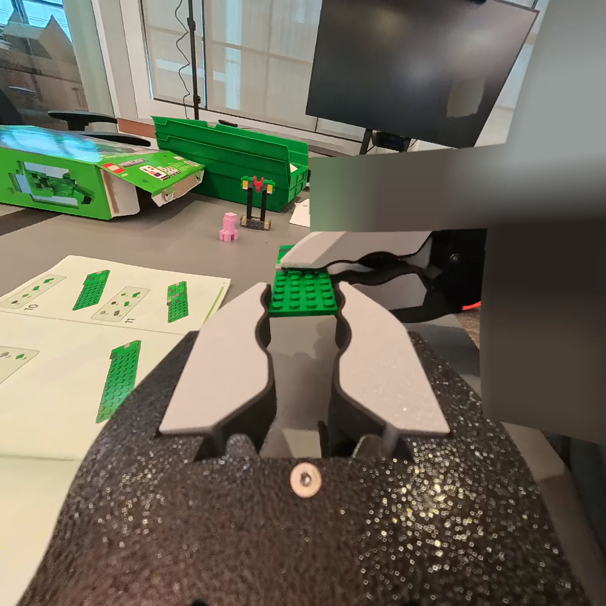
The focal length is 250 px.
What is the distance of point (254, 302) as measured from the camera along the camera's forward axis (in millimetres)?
108

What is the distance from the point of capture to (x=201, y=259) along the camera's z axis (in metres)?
0.337

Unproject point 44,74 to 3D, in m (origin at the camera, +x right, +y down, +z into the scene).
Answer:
(-2.809, -2.490, 2.765)

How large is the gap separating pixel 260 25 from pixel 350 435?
4.509 metres

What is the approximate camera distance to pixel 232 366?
79mm

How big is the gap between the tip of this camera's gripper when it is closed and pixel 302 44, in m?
4.345

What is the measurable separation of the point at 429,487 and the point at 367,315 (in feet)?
0.202

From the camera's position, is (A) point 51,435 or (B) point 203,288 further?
(B) point 203,288

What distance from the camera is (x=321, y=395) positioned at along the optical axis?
19.8 cm

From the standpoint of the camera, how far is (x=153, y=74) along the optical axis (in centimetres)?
329.0

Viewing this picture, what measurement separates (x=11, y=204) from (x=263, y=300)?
498 millimetres

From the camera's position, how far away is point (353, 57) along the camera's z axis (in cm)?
213.0

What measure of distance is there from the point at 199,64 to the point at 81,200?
4216mm

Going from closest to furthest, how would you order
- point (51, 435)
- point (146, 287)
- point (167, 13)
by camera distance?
point (51, 435) → point (146, 287) → point (167, 13)

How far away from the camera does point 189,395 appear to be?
70 millimetres

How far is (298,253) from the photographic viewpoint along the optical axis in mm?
146

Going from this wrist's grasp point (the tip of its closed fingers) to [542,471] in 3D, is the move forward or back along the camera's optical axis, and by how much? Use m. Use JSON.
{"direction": "forward", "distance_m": 0.035}

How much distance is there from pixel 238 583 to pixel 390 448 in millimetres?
42

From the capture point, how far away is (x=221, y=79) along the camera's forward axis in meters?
3.338

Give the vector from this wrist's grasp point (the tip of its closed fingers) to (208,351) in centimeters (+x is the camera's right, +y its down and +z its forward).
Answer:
(-3.2, 2.5, -6.0)

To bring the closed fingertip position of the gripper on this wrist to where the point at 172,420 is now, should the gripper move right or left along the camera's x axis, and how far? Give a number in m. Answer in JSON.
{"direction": "left", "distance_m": 0.033}

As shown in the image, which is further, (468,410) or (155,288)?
(155,288)

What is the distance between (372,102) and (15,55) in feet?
11.990

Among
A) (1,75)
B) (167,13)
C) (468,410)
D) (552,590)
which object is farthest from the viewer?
(167,13)

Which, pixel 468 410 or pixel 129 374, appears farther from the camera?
pixel 129 374

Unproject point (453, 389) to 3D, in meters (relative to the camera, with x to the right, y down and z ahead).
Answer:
(0.043, 0.025, 0.072)

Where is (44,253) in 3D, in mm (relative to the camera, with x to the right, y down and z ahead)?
(-289, -55, 285)
